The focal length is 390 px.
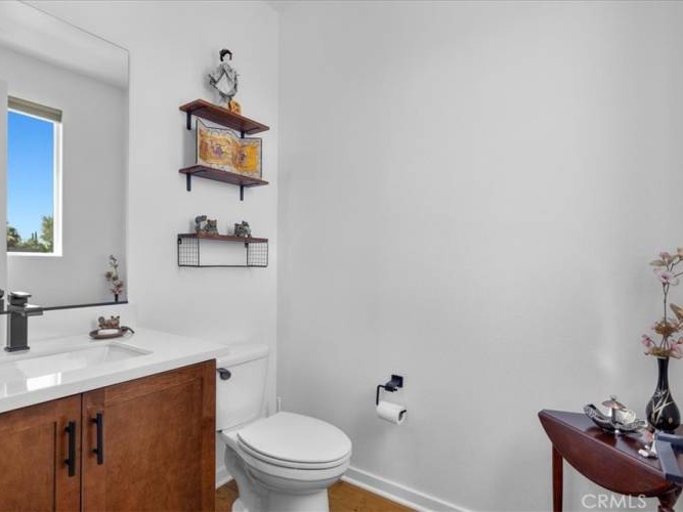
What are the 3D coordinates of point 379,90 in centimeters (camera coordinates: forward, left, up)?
(210, -20, 87)

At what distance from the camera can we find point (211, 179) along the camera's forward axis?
6.76ft

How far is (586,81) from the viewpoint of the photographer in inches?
63.0

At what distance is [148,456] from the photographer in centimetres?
115

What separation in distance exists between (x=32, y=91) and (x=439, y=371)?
2.06m

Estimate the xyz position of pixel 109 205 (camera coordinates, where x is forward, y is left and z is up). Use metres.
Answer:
(1.64, 1.00, 0.22)

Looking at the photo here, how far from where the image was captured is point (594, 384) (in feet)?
5.18

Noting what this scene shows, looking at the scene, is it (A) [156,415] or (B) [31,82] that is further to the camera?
(B) [31,82]

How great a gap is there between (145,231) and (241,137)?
0.76m

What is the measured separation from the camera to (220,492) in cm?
201

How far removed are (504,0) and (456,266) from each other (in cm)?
118

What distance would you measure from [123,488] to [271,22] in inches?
99.8

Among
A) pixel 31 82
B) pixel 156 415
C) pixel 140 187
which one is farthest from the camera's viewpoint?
pixel 140 187

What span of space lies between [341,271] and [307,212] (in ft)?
1.39

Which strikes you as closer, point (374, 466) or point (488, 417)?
point (488, 417)

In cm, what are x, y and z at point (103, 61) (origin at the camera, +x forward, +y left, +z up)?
(161, 101, 82)

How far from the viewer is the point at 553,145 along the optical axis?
1.66 m

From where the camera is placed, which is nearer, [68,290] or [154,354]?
[154,354]

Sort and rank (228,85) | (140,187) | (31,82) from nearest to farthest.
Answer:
(31,82) < (140,187) < (228,85)

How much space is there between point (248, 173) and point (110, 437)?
145cm

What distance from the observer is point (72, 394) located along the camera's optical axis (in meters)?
0.96

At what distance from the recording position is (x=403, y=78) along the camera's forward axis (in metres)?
2.03

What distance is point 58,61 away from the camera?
1.48 meters
